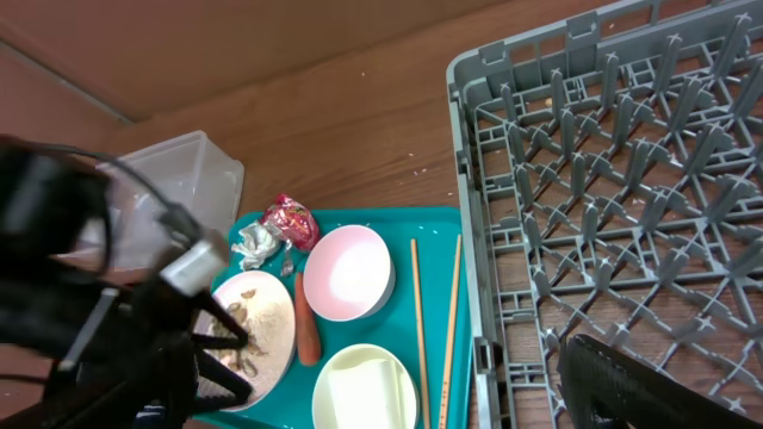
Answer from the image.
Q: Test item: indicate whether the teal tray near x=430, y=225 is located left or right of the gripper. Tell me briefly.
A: Right.
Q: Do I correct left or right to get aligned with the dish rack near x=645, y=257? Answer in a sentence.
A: I'm going with right.
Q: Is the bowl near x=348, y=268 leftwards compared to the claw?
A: Yes
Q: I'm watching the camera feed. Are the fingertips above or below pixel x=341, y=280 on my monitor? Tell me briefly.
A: The fingertips appear below pixel x=341, y=280 in the image.
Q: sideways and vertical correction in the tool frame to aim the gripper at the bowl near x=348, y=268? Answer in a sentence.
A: To center the bowl near x=348, y=268 on the tool axis, the gripper moves 41 mm to the left and 208 mm down.
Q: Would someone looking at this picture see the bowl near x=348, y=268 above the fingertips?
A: Yes.
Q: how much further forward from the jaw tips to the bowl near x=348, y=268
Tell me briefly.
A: Around 363 mm to go.
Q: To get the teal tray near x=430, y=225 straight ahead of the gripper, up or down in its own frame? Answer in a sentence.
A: Move the gripper down.
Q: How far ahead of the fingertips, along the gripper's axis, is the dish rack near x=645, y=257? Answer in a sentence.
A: That'd be 251 mm.
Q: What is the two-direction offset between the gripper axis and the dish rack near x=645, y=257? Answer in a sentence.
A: It's 258 mm to the right and 123 mm down in the gripper's frame.
